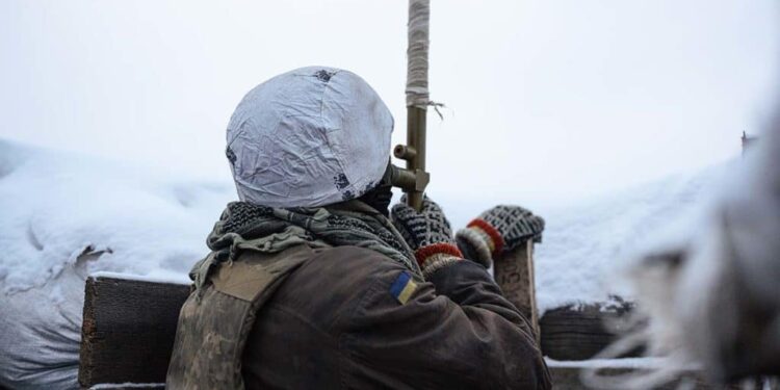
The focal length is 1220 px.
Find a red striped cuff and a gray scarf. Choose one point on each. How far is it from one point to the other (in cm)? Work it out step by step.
Red striped cuff: at (435, 251), depth ≈ 215.8 cm
Gray scarf: at (300, 231), depth ≈ 202.1 cm
Offset across the image ≈ 23.2 cm
Depth offset = 215.8 - 202.1 = 13.7 cm
Straight-line distance = √(offset across the image² + depth offset²) = √(23.2² + 13.7²) = 26.9 cm
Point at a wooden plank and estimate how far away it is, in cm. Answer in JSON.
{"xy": [519, 282], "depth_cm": 256.7}
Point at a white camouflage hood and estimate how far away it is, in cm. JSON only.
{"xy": [309, 139], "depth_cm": 204.0}
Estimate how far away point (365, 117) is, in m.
2.115
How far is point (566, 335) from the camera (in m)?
2.889
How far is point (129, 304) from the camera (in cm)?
221.8
